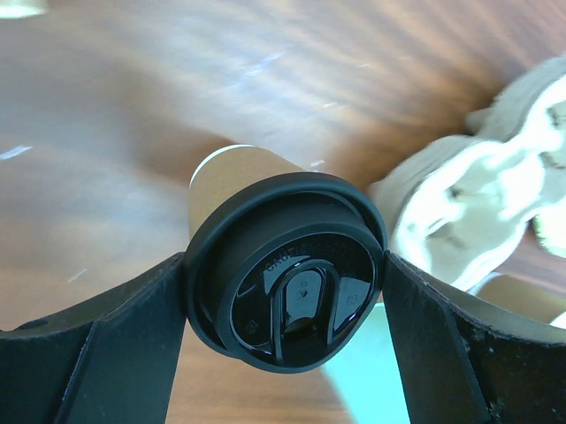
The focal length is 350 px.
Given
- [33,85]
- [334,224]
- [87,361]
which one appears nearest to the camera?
[87,361]

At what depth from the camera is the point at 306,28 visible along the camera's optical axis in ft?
0.772

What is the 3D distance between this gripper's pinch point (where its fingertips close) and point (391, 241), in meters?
0.109

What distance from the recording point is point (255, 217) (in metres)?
0.117

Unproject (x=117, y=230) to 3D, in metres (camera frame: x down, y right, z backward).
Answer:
(0.009, -0.120, -0.241)

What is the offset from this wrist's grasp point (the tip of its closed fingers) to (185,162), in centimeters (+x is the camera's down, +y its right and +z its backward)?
(-5.6, -7.1, -9.0)

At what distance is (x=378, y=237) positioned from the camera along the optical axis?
0.146 m

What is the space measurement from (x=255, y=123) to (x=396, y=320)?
6.70 inches

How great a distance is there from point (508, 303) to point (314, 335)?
0.955 feet

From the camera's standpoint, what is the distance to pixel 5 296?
23.2 centimetres

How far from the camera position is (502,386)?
6.5 centimetres

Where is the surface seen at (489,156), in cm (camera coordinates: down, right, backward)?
(-4.3, 14.0, -24.1)

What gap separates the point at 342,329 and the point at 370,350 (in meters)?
0.176

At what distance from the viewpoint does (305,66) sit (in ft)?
0.800

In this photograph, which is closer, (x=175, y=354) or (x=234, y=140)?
(x=175, y=354)

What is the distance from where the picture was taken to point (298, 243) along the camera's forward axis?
0.118m

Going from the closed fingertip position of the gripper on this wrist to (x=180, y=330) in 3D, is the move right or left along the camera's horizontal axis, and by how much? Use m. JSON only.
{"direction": "left", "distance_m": 0.040}

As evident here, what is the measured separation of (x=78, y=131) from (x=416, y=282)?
0.212 m

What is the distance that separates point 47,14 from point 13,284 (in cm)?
17.0

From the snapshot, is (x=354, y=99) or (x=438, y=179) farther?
(x=354, y=99)

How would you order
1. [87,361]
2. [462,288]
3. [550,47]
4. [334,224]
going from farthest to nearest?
[550,47], [462,288], [334,224], [87,361]

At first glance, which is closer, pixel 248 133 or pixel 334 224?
pixel 334 224

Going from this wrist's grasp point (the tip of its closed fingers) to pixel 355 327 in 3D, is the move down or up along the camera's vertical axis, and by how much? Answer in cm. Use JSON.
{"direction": "down", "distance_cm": 2.9}

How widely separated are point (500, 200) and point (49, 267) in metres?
0.326

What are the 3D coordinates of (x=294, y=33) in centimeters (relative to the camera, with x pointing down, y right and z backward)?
(-12.5, 0.3, -23.4)

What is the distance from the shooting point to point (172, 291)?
0.121 metres

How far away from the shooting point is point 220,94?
0.232m
